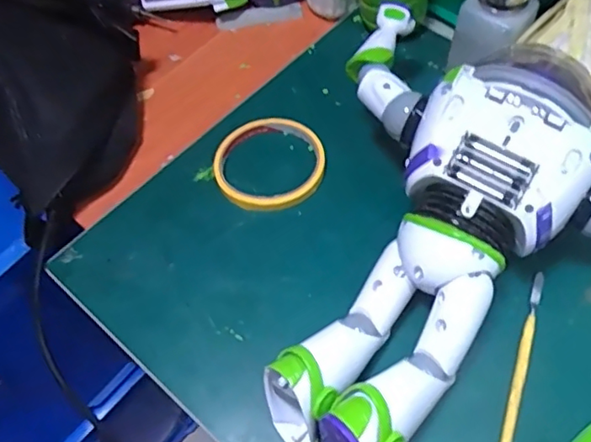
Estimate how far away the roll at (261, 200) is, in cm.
46.3
